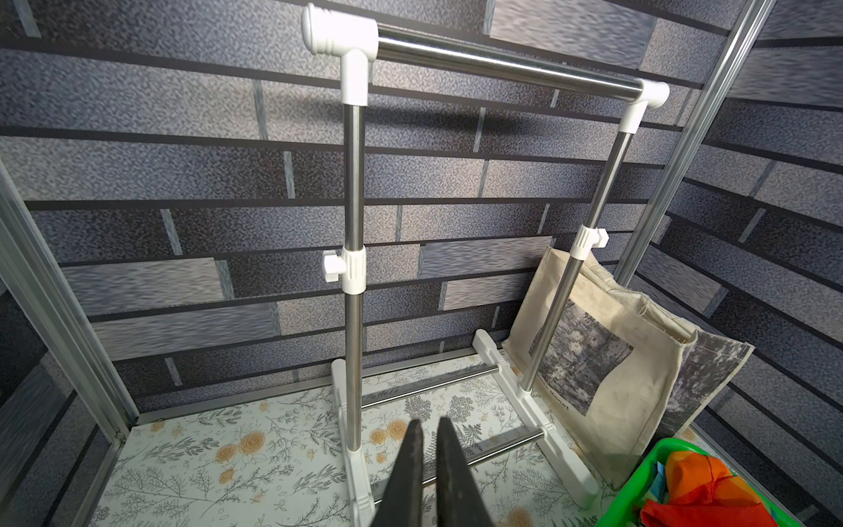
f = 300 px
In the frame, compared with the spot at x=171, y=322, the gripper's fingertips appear lower.
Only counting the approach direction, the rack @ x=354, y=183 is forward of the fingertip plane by 22 cm.
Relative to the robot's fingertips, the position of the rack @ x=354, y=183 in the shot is higher.
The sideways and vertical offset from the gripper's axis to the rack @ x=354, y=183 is 7 cm to the left and 2 cm up.
